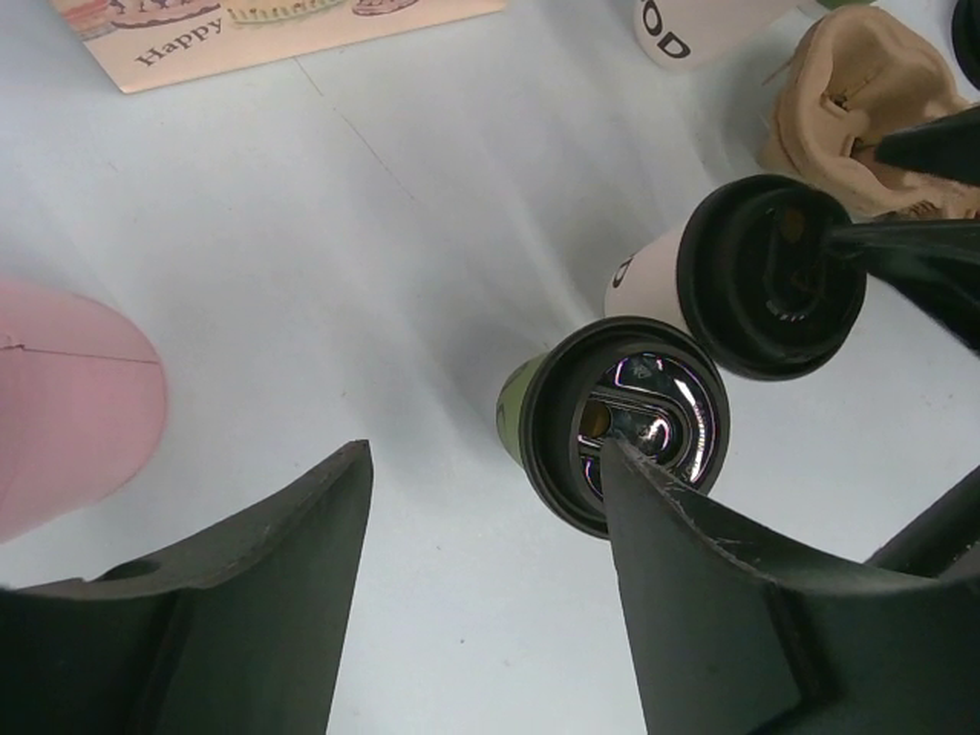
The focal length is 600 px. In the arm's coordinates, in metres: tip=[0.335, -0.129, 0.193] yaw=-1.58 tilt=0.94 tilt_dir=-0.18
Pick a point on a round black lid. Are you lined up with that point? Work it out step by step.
Round black lid: pixel (770, 305)
Spot straight below the gripper: (418, 417)
Error right in the image ~ 0.134 m
Error up in the image ~ 0.048 m
Image right, in the arm's axes = (cos(yaw), sin(yaw)) = (cos(-1.58), sin(-1.58)) = (-0.009, -1.000)
Image up, in the arm's axes = (-sin(yaw), cos(yaw)) = (1.000, -0.009)
Move = error right * image right + error up * image up = 0.134 * (-0.009, -1.000) + 0.048 * (1.000, -0.009) = (0.047, -0.134) m
New position = tip + move = (0.335, -0.129) + (0.047, -0.134) = (0.382, -0.263) m
Distance to move = sqrt(0.047**2 + (-0.134)**2) = 0.142 m
Lined up (within 0.02 m)? 0.142 >= 0.02, so no
